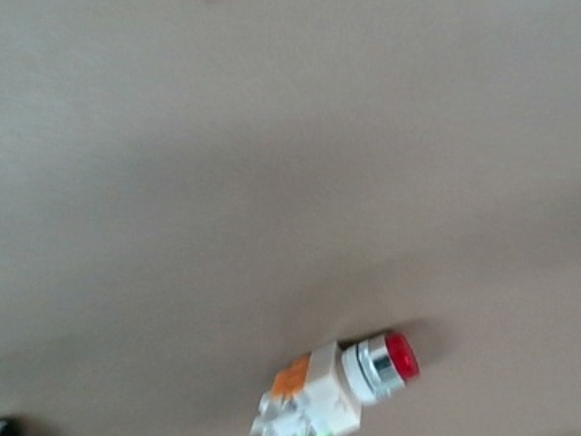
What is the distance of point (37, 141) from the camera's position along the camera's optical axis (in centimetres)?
30.4

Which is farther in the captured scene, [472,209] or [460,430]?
[460,430]

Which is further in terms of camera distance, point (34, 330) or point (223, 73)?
point (34, 330)

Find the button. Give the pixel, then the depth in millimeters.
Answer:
[333,389], 283 millimeters

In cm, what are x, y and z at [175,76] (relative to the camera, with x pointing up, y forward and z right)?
(6.2, 28.7, -5.0)

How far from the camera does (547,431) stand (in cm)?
31.1

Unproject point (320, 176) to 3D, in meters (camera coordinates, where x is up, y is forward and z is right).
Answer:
(0.019, 0.290, 0.014)

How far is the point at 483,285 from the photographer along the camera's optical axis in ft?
0.96

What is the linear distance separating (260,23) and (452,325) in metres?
0.17

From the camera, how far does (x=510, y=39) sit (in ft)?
0.86

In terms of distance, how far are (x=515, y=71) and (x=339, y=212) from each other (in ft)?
0.33

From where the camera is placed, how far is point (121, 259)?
1.034 ft

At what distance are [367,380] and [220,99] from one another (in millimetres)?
144

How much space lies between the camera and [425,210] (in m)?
0.29

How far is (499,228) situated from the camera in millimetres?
285

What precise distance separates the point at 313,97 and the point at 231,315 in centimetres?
11.5

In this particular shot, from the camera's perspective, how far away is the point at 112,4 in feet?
0.93

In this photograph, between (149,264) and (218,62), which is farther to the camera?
(149,264)
